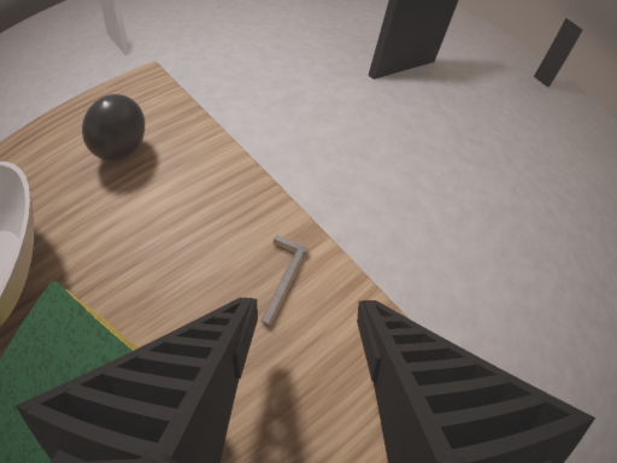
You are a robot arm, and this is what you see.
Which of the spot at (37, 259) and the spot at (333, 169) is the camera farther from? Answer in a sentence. The spot at (333, 169) is further.
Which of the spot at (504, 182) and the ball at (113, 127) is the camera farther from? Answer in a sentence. The spot at (504, 182) is further.
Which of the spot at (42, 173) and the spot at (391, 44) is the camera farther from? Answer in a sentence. The spot at (391, 44) is further.
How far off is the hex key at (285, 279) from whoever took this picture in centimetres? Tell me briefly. Roughly 14.6 cm.
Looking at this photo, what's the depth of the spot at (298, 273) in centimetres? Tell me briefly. 15.3 cm, roughly.
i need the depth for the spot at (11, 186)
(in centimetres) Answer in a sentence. It's 12.7 cm away.
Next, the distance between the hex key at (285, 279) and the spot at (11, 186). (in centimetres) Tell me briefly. Looks like 17.4 cm.
